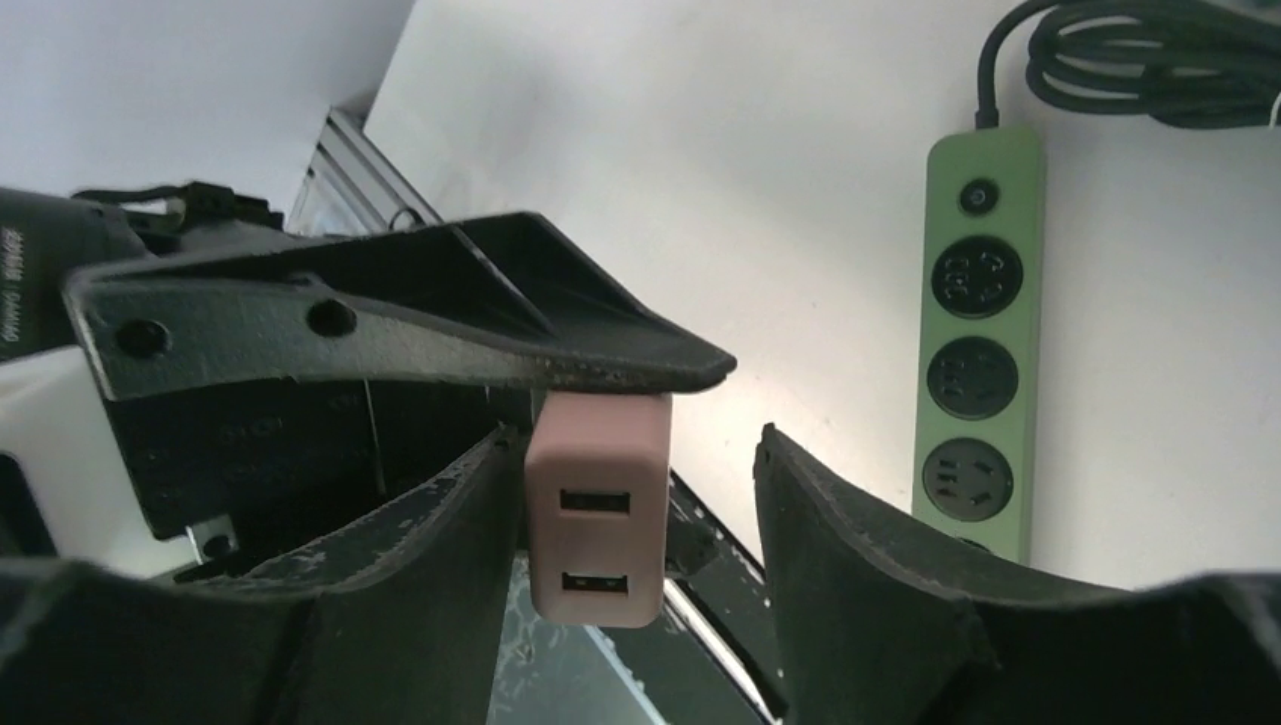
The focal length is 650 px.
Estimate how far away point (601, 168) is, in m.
0.453
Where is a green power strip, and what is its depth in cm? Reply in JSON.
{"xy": [985, 188], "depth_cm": 28.5}
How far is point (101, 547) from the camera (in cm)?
14.8
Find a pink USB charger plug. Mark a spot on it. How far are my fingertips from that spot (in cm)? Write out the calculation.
Where the fingertips would meet: pixel (638, 436), depth: about 14.9 cm
Pink USB charger plug: pixel (598, 453), depth: about 11.5 cm
Ahead = object depth - fingertip depth = 11.5 - 14.9 = -3.4 cm
Right of the fingertips: about -0.7 cm
Down from the fingertips: about -0.1 cm
Straight-line distance = sqrt(ahead^2 + right^2 + down^2) = sqrt((-3.4)^2 + (-0.7)^2 + (-0.1)^2) = 3.5 cm
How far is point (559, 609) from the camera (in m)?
0.125
